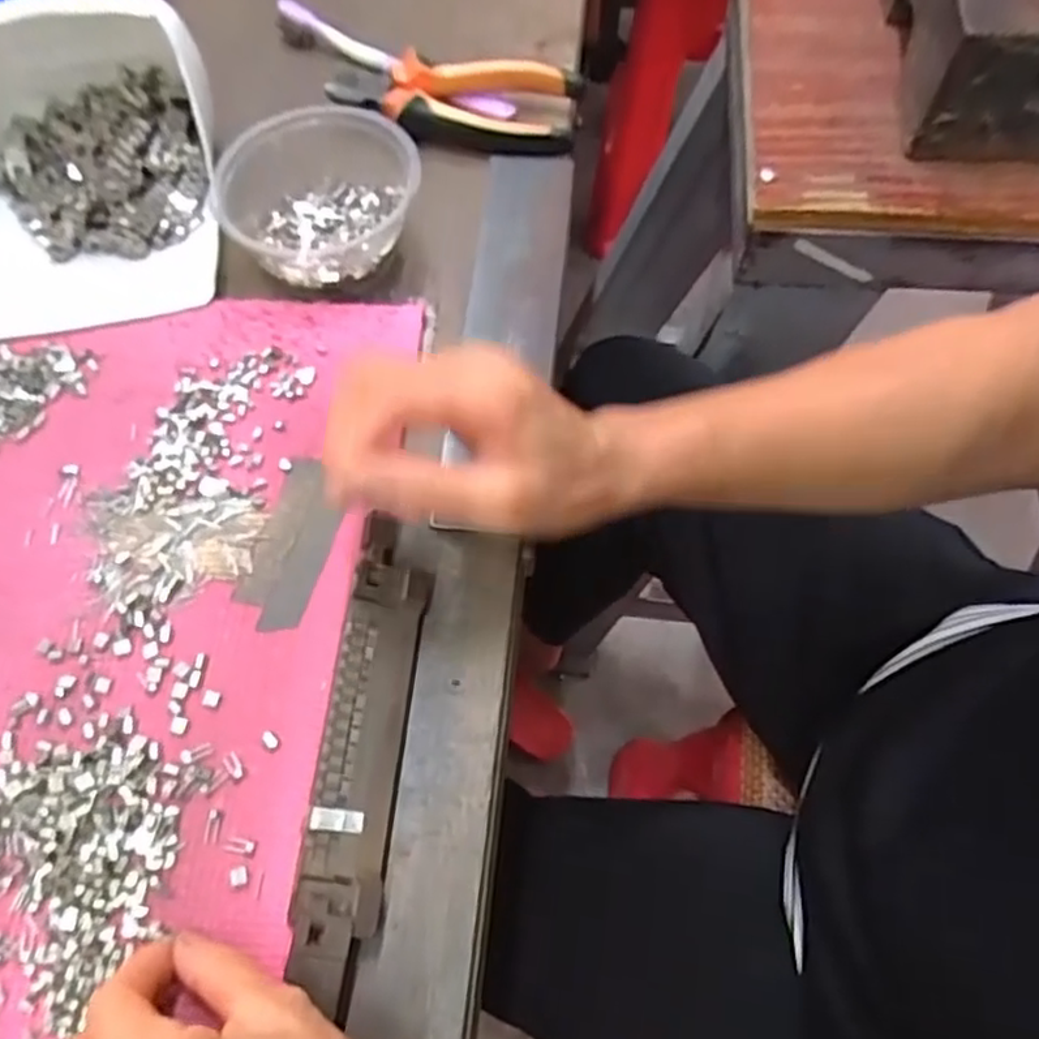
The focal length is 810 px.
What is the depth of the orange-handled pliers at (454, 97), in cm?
49.0
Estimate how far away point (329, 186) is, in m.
0.418
